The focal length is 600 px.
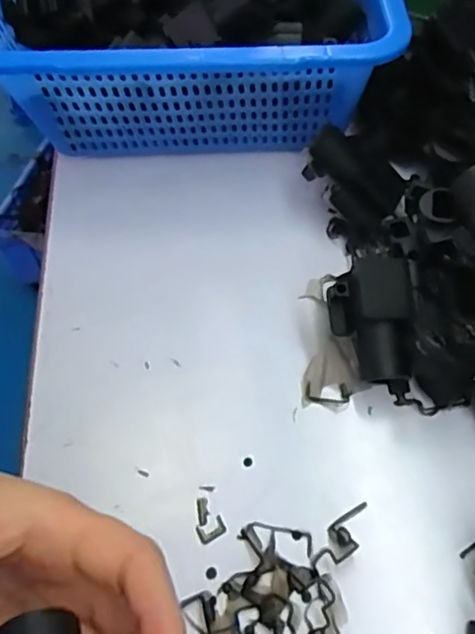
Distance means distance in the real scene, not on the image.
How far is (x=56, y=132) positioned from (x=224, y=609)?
0.34 meters

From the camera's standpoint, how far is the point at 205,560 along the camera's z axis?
1.052 ft

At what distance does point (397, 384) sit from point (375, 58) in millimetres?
209

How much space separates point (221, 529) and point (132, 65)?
272 millimetres

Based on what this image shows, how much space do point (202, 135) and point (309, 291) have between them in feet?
0.56

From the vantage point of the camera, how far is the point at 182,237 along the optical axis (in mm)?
443

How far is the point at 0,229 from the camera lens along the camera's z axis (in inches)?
50.20

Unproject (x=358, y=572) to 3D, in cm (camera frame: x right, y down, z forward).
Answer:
(6.1, 12.5, 30.8)

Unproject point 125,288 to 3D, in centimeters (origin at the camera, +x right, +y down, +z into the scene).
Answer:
(-7.5, -2.2, 42.1)

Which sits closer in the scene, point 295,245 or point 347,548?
point 347,548

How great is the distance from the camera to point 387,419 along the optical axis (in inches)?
13.87

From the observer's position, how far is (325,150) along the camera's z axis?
1.290ft

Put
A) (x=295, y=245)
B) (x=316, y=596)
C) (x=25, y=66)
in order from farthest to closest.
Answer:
(x=295, y=245)
(x=25, y=66)
(x=316, y=596)

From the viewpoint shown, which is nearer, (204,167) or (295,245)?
(295,245)

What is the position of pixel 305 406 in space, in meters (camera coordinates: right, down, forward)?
(0.042, 0.051, 0.361)

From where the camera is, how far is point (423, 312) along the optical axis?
0.33 m

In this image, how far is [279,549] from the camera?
318 mm

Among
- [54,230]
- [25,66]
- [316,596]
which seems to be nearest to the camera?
[316,596]

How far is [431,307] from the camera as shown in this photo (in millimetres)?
334

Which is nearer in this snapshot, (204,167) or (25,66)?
(25,66)

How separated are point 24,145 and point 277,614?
62.33 inches

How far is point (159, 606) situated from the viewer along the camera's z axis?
0.20 metres

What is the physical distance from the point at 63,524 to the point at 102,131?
311 mm
